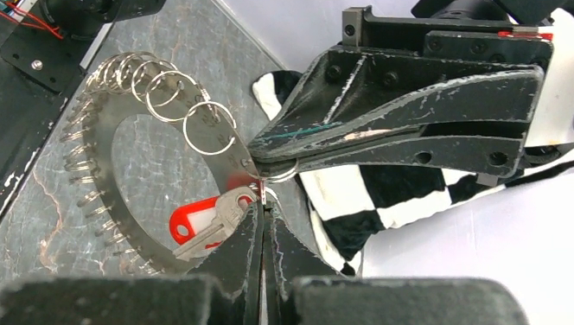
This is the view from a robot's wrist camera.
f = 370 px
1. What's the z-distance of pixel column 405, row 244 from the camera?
87.9 centimeters
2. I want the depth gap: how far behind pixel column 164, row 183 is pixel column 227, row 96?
13.9 centimeters
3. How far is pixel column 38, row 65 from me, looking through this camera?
39.3 centimeters
